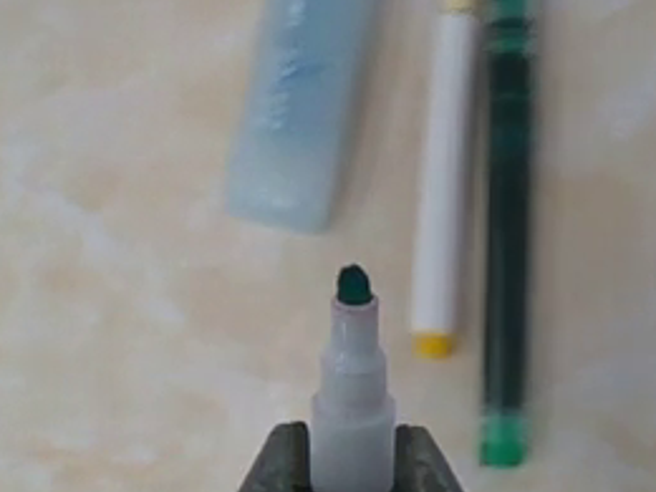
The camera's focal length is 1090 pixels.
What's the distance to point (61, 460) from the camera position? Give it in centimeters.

25.5

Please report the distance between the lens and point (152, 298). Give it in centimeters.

25.2

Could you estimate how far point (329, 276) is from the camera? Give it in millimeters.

241

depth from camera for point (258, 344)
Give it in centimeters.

24.5

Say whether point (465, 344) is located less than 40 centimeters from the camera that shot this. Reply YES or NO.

YES

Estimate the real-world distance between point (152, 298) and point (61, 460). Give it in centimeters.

4.4

